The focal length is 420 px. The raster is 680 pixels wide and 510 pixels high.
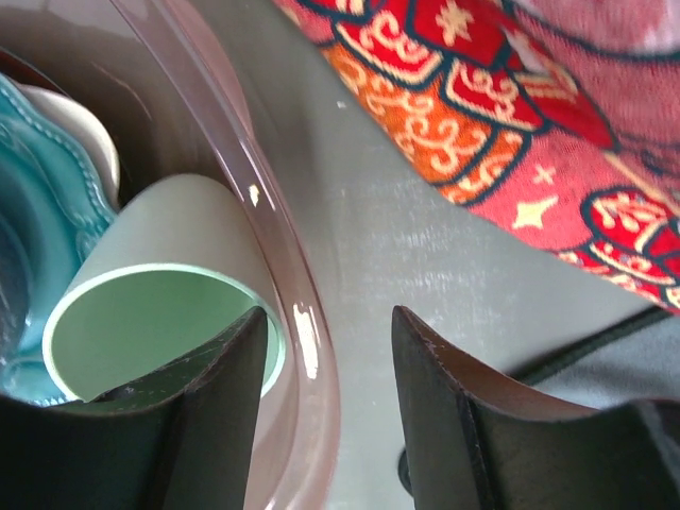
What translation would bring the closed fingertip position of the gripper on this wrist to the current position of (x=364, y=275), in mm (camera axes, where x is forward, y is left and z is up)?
(119, -20, 9)

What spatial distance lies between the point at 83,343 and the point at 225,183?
0.12 m

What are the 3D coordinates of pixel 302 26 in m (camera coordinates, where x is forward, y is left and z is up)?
(0.186, 0.017, 0.105)

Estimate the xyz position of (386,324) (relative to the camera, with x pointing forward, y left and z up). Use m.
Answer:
(0.279, -0.031, -0.044)

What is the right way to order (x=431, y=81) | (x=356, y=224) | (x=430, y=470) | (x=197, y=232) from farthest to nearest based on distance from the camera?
(x=356, y=224), (x=431, y=81), (x=197, y=232), (x=430, y=470)

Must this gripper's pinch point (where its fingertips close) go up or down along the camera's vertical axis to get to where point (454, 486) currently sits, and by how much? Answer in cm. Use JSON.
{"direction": "down", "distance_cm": 2.1}

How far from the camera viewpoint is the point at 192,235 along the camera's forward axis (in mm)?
150

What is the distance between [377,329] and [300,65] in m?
0.17

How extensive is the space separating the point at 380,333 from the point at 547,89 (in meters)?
0.18

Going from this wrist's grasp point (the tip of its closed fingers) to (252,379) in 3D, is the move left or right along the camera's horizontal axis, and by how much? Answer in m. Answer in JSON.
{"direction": "left", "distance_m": 0.021}

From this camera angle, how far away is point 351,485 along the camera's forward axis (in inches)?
12.65

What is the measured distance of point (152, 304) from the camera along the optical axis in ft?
0.59

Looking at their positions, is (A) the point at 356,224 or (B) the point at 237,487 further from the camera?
(A) the point at 356,224

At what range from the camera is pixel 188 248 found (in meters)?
0.14

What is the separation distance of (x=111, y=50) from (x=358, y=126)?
14.0 cm

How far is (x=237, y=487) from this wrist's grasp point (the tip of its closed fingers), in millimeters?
63

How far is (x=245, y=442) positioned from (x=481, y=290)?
0.20 metres

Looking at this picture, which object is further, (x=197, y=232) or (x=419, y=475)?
(x=197, y=232)

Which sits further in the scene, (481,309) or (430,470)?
(481,309)

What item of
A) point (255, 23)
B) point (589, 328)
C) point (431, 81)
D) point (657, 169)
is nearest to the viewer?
point (657, 169)

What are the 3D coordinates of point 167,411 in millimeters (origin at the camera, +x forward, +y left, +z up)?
(63, 26, -23)

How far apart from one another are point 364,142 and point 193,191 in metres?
0.10

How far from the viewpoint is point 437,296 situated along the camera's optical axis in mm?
273

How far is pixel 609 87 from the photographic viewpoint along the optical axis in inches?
4.08

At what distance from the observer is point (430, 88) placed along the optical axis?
0.610 ft

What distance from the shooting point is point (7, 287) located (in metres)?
0.18

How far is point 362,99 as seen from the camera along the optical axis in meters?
0.21
